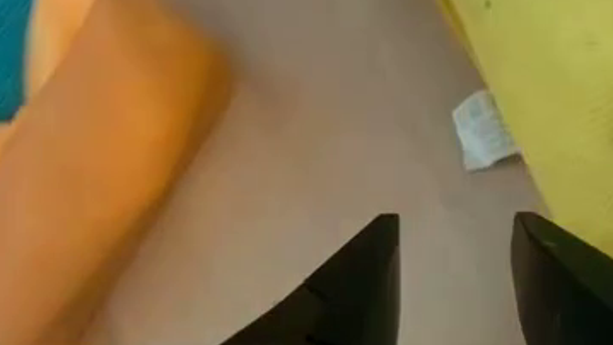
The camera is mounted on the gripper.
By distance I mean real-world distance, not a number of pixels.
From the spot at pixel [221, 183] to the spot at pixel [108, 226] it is 42 millimetres.
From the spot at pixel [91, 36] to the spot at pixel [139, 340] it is 107 millimetres.
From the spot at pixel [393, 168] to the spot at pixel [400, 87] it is 27 millimetres.
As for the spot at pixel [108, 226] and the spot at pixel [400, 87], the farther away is the spot at pixel [108, 226].
